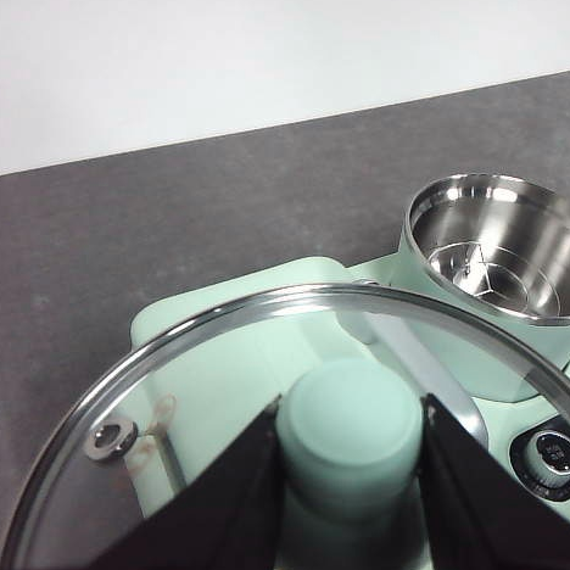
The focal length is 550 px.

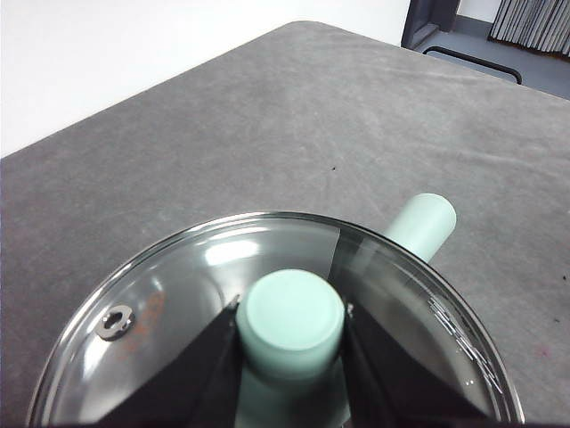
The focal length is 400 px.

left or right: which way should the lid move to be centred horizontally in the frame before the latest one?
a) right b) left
b) left
